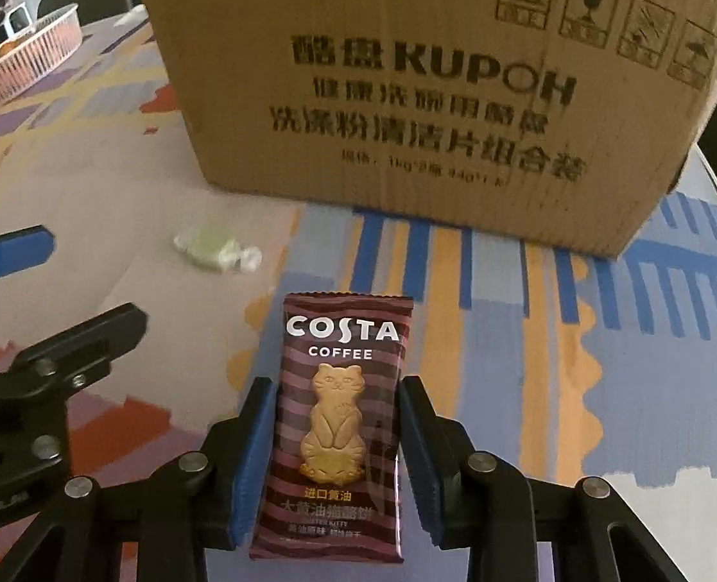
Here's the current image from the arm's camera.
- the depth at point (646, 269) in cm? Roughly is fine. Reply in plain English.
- The depth is 18cm.
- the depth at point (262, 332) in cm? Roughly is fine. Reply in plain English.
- The depth is 17cm.
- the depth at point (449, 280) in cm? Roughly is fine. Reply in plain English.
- The depth is 18cm.
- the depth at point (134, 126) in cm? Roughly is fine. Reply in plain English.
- The depth is 27cm.
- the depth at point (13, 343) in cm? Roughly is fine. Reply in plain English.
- The depth is 16cm.
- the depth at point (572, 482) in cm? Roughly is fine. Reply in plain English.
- The depth is 13cm.
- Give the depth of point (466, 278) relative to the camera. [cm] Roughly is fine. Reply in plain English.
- It's 18cm away.
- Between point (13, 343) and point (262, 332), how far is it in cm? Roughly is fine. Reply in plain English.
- roughly 16cm
